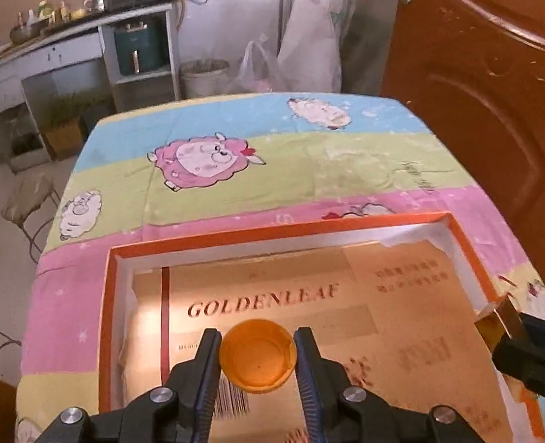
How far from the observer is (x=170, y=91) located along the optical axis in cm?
144.6

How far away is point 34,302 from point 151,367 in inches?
5.30

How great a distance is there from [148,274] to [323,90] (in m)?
1.261

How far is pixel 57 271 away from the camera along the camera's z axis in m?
0.222

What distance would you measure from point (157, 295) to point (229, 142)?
220mm

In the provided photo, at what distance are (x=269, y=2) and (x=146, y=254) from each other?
6.099 feet

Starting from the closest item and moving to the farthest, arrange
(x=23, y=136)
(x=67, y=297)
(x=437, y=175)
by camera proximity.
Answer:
1. (x=67, y=297)
2. (x=437, y=175)
3. (x=23, y=136)

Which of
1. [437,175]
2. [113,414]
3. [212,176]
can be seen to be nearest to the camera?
[113,414]

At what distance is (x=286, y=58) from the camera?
4.191 feet

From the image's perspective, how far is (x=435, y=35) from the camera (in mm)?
611

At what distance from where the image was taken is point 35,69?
3.308 feet

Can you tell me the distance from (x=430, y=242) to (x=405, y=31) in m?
0.800

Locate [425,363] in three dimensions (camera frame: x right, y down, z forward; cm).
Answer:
(11.4, 10.0, 18.4)

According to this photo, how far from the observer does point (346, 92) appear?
4.631 feet

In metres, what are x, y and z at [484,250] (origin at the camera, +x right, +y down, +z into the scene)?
(0.234, 0.023, 0.272)

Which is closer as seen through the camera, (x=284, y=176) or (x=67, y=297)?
(x=67, y=297)

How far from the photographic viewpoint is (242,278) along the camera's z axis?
0.750 ft

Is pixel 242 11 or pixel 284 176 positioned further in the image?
pixel 242 11

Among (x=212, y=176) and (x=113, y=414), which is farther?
(x=212, y=176)

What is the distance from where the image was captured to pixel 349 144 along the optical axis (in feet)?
1.238

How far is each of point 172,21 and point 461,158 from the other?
1331 millimetres

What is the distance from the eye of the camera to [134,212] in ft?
0.909

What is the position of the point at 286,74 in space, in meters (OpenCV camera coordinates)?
(0.071, -0.690, 1.299)
